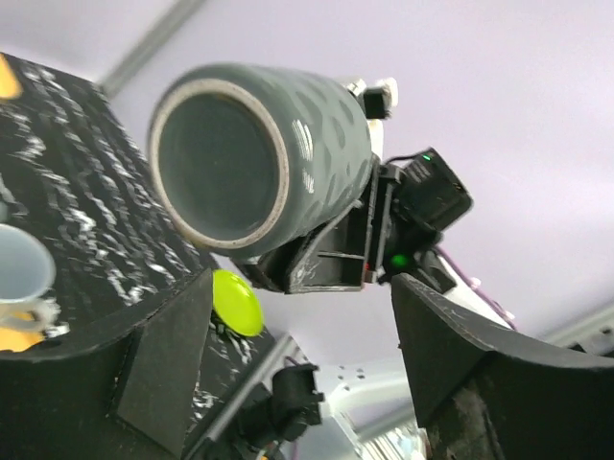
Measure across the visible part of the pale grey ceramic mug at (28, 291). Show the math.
Physical size ≈ 9.5 cm
Edge pixels: (28, 233), (28, 331)
Size in pixels = 331 - 233 = 98 px
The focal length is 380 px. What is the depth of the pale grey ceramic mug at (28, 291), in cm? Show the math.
Distance from the camera = focal length · physical size / size in pixels = 380 · 9.5 / 98 = 36.8 cm
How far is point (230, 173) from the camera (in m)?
0.159
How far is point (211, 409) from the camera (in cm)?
55.8
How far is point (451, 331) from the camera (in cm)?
8.9
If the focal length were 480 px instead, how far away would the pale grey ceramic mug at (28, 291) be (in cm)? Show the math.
Distance from the camera = focal length · physical size / size in pixels = 480 · 9.5 / 98 = 46.5 cm
